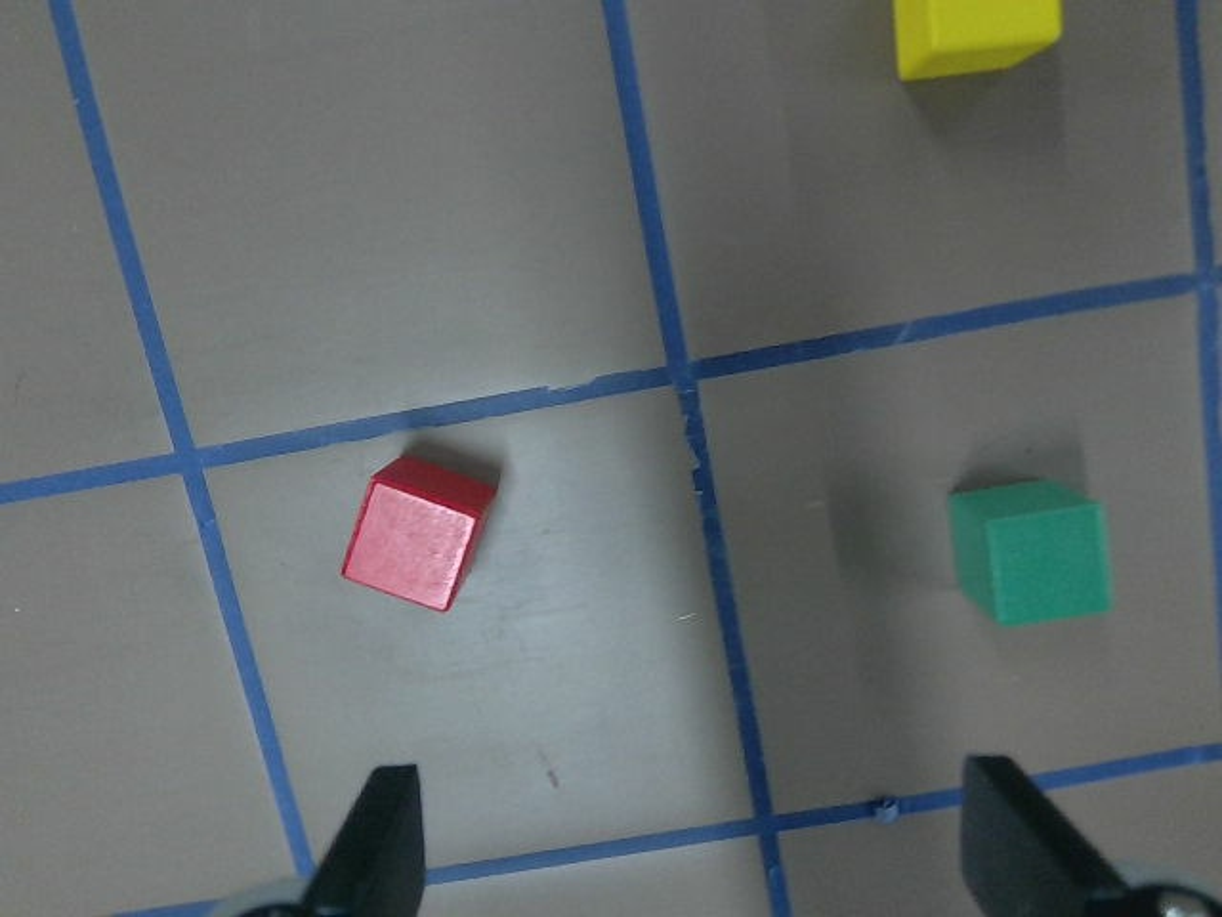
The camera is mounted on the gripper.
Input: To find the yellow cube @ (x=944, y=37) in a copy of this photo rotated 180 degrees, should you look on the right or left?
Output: Left
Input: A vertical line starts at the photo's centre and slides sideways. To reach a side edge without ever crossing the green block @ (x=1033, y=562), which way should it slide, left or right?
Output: Left
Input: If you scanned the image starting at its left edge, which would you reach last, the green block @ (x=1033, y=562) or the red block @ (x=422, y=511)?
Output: The green block
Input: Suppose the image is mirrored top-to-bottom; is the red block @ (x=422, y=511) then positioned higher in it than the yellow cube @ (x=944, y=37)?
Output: Yes
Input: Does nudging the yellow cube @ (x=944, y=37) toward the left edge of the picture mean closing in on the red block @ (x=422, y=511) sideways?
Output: Yes
